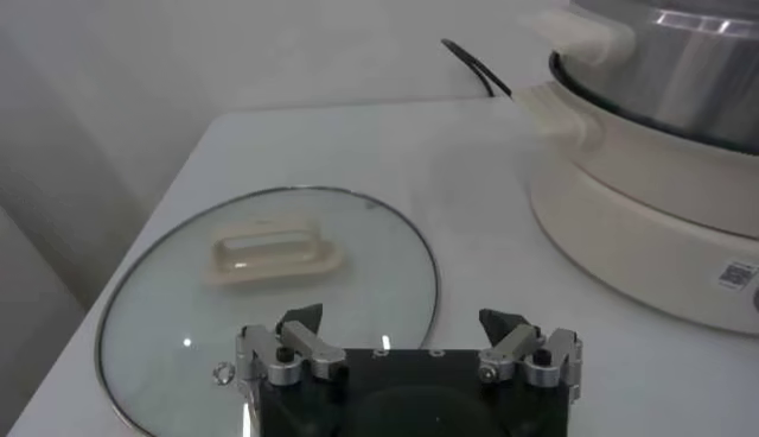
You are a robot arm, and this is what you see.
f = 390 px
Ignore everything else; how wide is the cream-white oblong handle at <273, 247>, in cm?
4.7cm
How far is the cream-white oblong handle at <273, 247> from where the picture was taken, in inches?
12.5in
